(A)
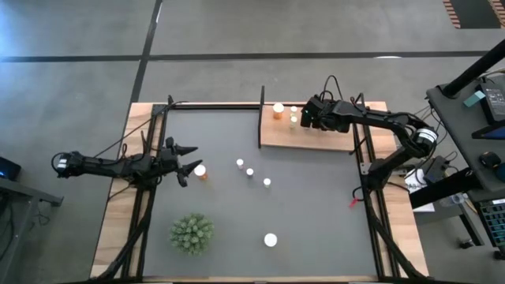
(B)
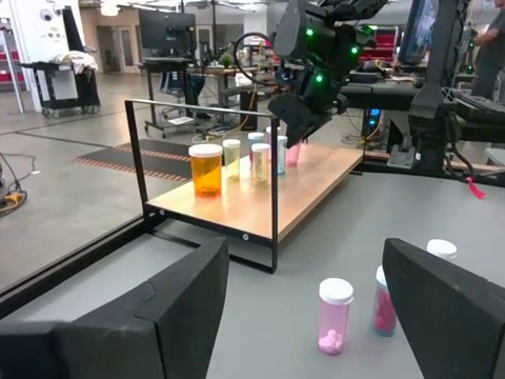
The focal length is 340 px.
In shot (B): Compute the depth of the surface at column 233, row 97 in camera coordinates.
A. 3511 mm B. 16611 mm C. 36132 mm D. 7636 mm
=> A. 3511 mm
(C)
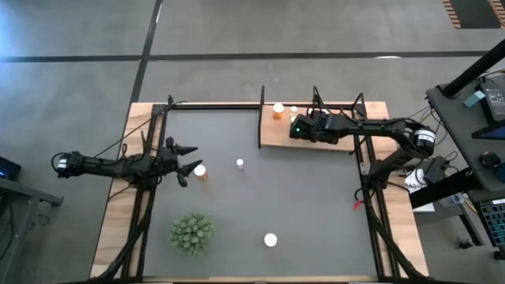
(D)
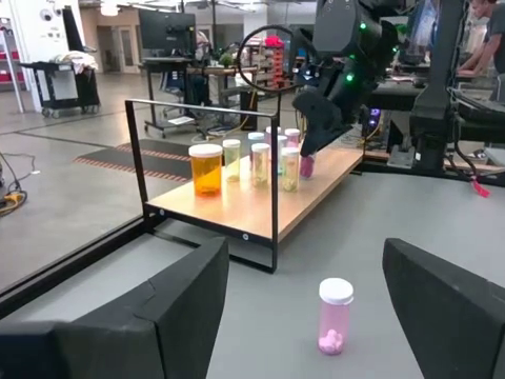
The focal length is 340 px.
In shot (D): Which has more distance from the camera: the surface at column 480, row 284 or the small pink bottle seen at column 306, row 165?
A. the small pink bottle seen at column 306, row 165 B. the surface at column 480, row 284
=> A. the small pink bottle seen at column 306, row 165
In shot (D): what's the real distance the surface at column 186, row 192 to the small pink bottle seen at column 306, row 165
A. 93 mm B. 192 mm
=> B. 192 mm
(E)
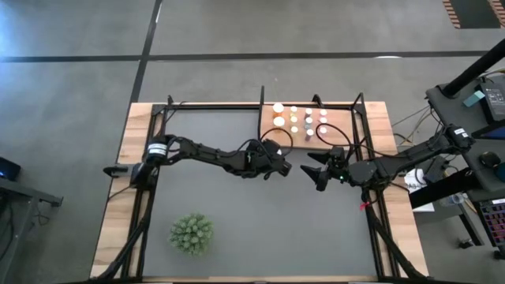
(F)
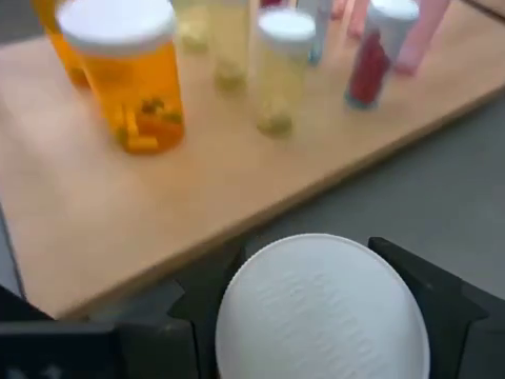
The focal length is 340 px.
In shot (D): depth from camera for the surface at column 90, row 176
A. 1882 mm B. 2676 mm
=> B. 2676 mm
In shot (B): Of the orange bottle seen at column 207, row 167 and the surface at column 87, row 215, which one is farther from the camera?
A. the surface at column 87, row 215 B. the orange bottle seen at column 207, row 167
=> A. the surface at column 87, row 215
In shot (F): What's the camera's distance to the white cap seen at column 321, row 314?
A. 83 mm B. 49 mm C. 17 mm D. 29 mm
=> A. 83 mm
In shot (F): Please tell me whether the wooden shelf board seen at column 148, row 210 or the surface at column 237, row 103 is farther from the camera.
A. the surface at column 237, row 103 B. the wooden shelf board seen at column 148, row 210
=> A. the surface at column 237, row 103
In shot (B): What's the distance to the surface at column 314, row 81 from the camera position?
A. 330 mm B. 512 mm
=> B. 512 mm
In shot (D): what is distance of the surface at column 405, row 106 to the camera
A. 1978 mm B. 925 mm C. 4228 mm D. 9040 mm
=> B. 925 mm
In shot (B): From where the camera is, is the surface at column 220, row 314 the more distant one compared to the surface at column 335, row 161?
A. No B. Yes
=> A. No
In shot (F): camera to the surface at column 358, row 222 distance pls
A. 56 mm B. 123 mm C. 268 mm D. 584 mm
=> C. 268 mm
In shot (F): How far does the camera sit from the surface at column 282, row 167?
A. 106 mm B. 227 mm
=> B. 227 mm
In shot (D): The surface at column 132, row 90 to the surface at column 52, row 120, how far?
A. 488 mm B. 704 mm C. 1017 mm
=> C. 1017 mm
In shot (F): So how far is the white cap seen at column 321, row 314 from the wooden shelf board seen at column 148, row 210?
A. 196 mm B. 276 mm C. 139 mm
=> C. 139 mm
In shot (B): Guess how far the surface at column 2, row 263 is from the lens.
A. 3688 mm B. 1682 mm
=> B. 1682 mm
